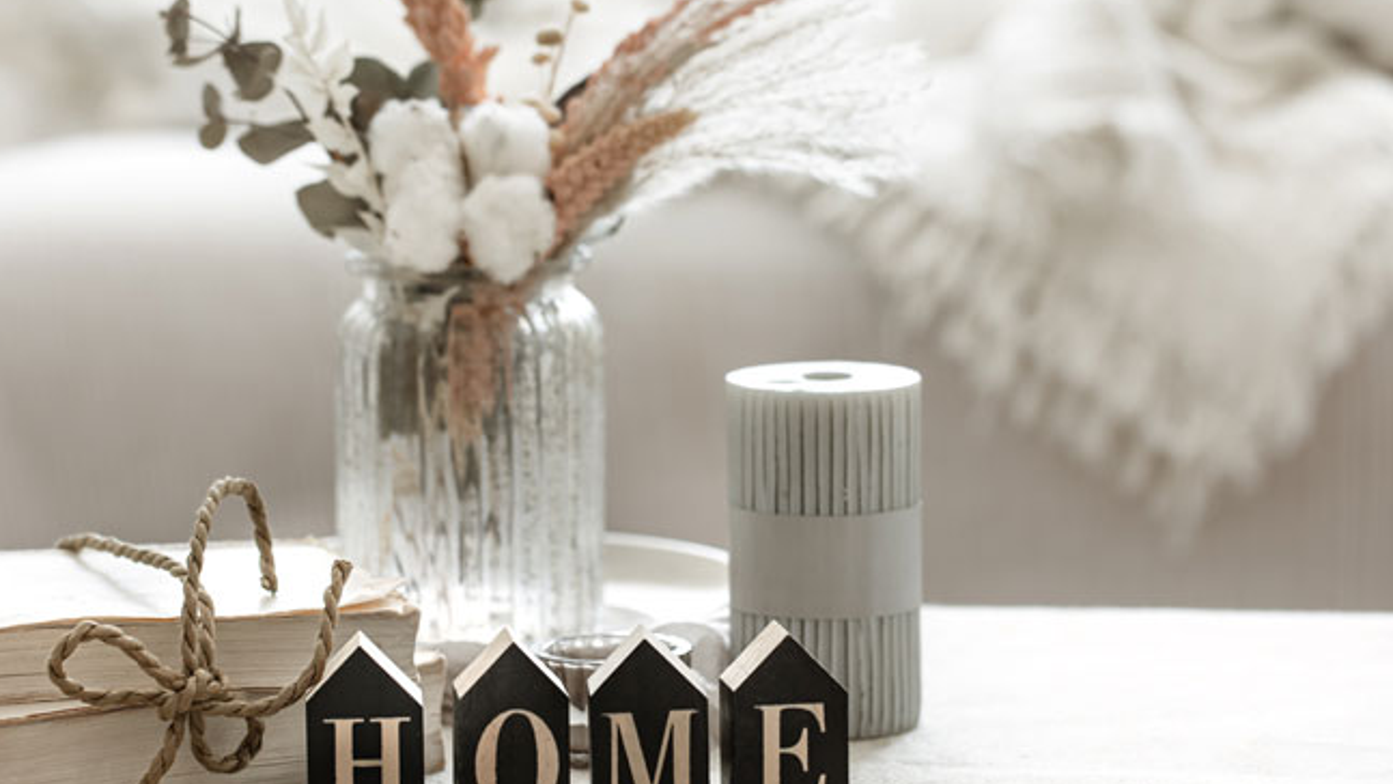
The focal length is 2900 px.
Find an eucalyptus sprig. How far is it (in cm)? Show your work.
Pixel: (300, 126)
Endpoints: (158, 16), (364, 141)
Apparent span = √((364 - 158)² + (141 - 16)²) = 241 px
Real span ≈ 9.3 cm
Depth = focal length × real span / apparent span = 2900 × 9.3 / 241 = 111.9 cm
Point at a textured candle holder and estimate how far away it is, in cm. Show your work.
Pixel: (834, 522)
Endpoints: (804, 362), (868, 733)
Apparent span = √((868 - 804)² + (733 - 362)²) = 376 px
Real span ≈ 13.5 cm
Depth = focal length × real span / apparent span = 2900 × 13.5 / 376 = 104.1 cm
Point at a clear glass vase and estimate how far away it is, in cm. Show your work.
Pixel: (474, 449)
Endpoints: (435, 276), (522, 634)
Apparent span = √((522 - 435)² + (634 - 276)²) = 368 px
Real span ≈ 14.4 cm
Depth = focal length × real span / apparent span = 2900 × 14.4 / 368 = 113.5 cm
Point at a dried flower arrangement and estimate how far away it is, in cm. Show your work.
Pixel: (530, 149)
Endpoints: (169, 33), (885, 130)
Apparent span = √((885 - 169)² + (130 - 33)²) = 723 px
Real span ≈ 27.4 cm
Depth = focal length × real span / apparent span = 2900 × 27.4 / 723 = 109.9 cm
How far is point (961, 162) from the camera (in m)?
1.669
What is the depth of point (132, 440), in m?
1.647
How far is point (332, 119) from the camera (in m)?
1.109
